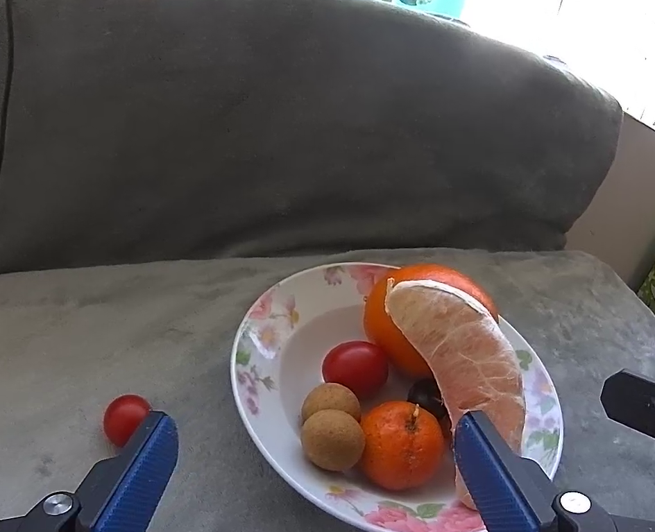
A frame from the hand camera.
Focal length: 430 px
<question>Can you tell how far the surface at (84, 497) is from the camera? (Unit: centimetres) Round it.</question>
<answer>Approx. 7 cm</answer>
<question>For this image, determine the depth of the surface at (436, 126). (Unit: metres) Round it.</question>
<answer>Approx. 0.33 m</answer>
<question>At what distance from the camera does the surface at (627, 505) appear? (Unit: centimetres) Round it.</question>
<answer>Approx. 18 cm</answer>
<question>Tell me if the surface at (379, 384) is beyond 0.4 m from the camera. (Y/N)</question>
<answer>N</answer>
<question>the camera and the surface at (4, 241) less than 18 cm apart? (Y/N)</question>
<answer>N</answer>
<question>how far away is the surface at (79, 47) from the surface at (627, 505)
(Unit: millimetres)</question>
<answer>Approx. 429 mm</answer>
